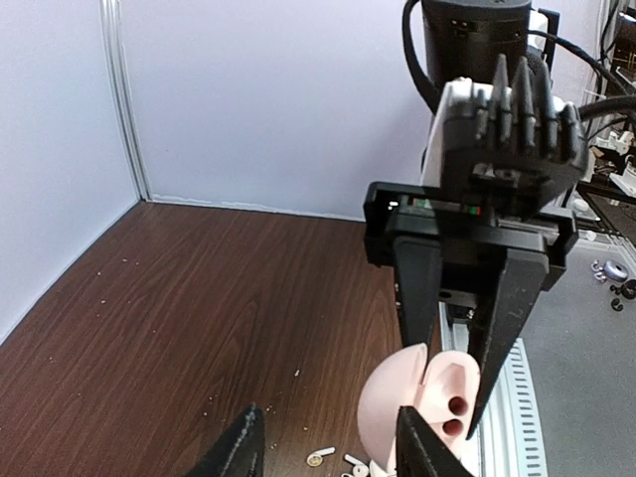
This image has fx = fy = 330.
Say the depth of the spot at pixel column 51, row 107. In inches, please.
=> Approximately 18.4 in.
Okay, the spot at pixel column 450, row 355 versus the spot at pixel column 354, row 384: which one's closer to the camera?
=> The spot at pixel column 450, row 355.
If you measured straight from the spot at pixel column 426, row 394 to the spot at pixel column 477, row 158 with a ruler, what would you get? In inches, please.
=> Approximately 3.1 in.
